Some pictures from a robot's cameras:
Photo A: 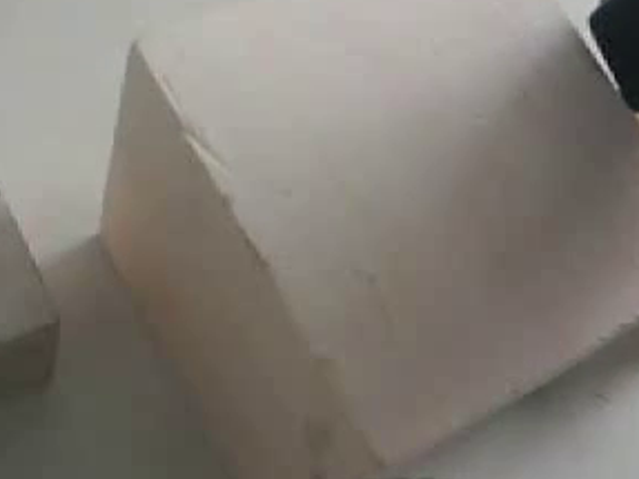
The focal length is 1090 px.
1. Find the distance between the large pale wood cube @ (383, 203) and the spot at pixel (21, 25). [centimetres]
About 12.5cm.
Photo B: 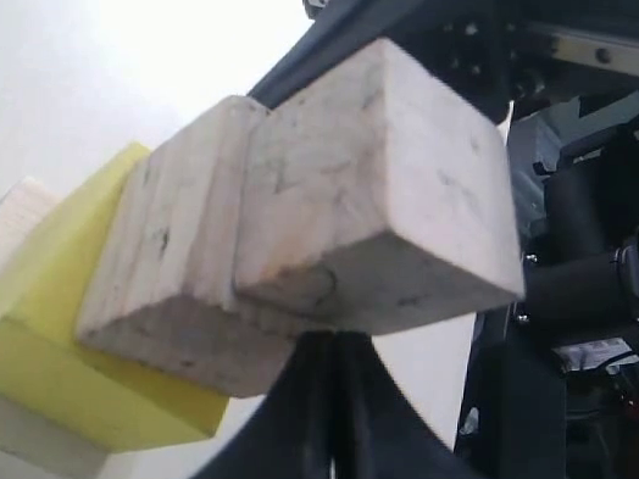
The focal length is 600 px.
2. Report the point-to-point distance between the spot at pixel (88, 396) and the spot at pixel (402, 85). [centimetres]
About 11.5cm.
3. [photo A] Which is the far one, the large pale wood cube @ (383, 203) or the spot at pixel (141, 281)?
The spot at pixel (141, 281).
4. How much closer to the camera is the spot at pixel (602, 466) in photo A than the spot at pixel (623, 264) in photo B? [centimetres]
21.6cm.
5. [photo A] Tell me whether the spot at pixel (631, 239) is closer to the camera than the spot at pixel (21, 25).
Yes.
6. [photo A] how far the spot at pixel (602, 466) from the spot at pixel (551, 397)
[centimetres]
About 2.0cm.
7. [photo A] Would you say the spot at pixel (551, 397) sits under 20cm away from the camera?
No.
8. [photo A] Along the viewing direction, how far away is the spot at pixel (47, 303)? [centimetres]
About 19.9cm.
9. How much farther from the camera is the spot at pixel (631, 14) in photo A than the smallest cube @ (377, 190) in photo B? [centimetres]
10.0cm.
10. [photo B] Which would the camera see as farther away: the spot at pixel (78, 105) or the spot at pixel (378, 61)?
The spot at pixel (78, 105).
